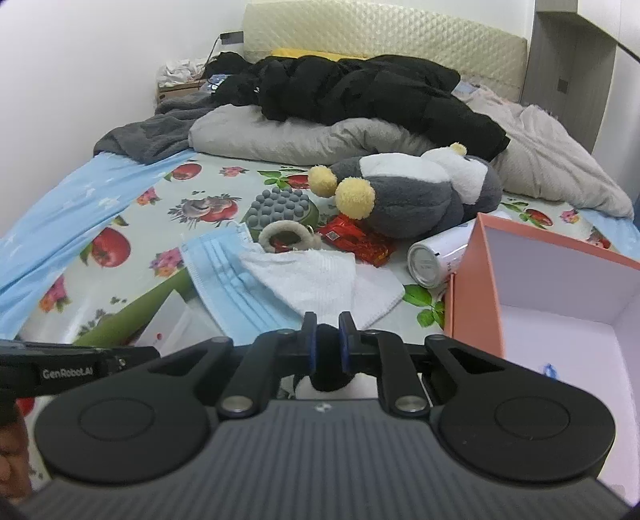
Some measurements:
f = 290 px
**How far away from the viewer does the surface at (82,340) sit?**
Around 229 mm.

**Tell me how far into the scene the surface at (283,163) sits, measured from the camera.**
Around 610 mm.

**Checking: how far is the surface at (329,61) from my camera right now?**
Around 644 mm.

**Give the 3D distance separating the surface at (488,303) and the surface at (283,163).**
Around 513 mm.

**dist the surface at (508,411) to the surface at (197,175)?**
Around 607 mm.

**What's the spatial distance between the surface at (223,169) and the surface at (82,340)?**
Around 428 mm.

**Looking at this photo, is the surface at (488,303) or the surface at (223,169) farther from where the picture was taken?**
The surface at (223,169).

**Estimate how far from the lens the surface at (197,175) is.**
Around 547 mm.

